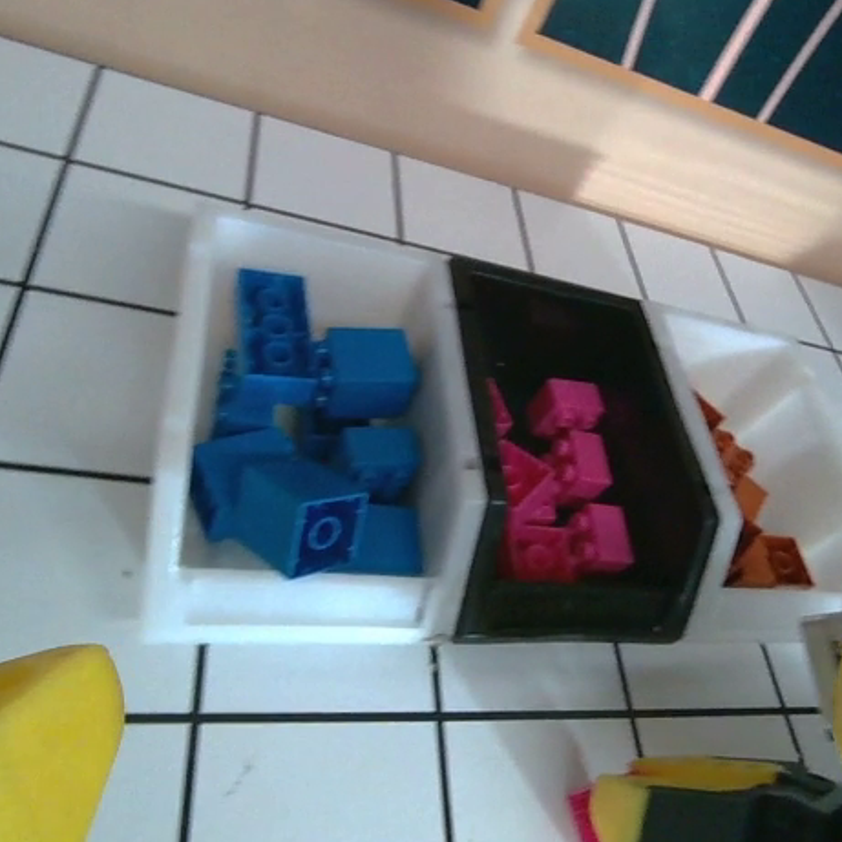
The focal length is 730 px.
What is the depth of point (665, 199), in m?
0.612
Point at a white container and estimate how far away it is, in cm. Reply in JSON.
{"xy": [209, 592], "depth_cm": 25.9}
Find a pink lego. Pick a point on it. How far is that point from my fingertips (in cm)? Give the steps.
Where the fingertips would meet: at (475, 681), depth ≈ 9.4 cm
Pink lego: at (563, 404), depth ≈ 40.1 cm
Forward = object depth - fingertip depth = 40.1 - 9.4 = 30.7 cm
Right of the fingertips ≈ 5.4 cm
Down from the fingertips ≈ -4.2 cm
Total distance = √(forward² + right² + down²) = √(30.7² + 5.4² + (-4.2)²) = 31.5 cm
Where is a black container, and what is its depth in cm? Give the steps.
Pixel: (530, 327)
Opposite edges: (582, 287), (588, 638)
Size in pixels = √((588 - 582)² + (638 - 287)²) = 351 px
True size ≈ 18.3 cm
Distance = focal length × true size / size in pixels = 730 × 18.3 / 351 = 38.1 cm
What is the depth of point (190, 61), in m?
0.472
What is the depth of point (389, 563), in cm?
30.2
